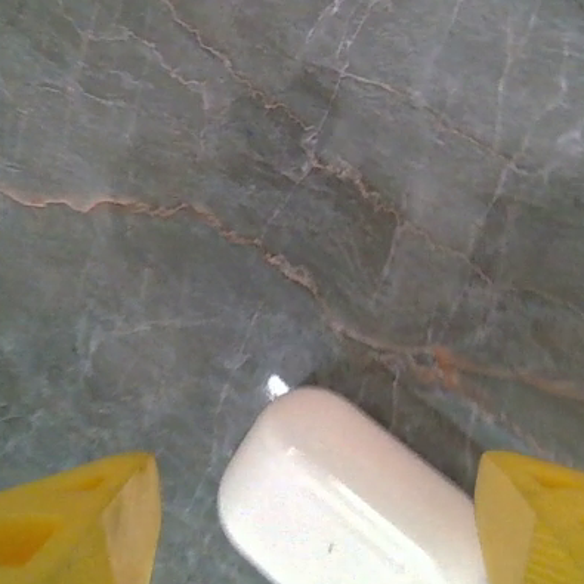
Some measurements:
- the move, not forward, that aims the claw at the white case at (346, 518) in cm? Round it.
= right 1, down 3
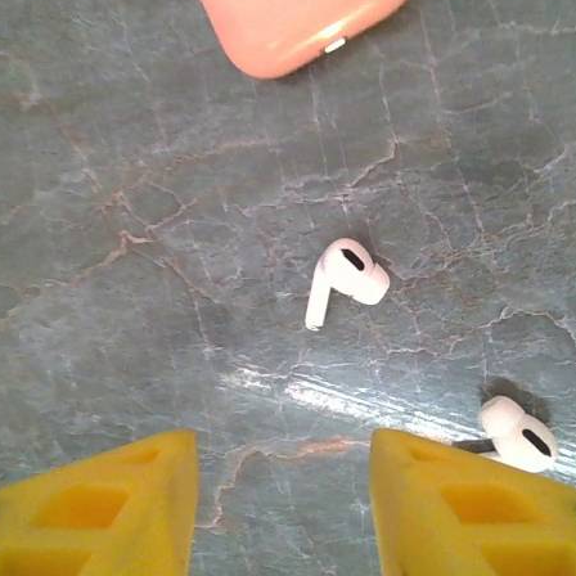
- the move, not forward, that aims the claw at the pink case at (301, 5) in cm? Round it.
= right 0, up 8
